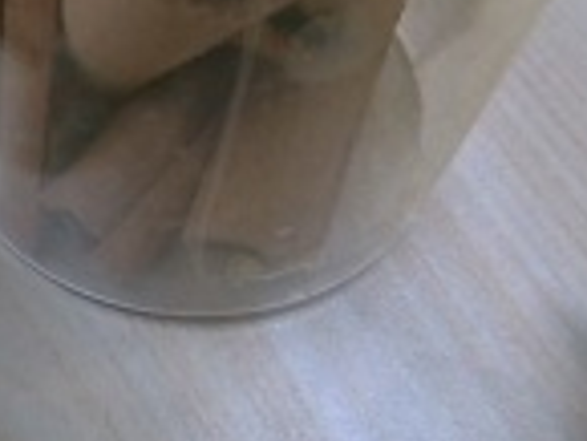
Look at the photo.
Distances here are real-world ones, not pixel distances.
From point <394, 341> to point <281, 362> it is 1.3 cm.
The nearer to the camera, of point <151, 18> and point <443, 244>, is point <151, 18>.
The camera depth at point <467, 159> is 11.7 cm.
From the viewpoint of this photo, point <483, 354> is 10.5 cm away.
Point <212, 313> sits 10.1 cm from the camera.
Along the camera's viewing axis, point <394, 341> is 10.4 cm out.
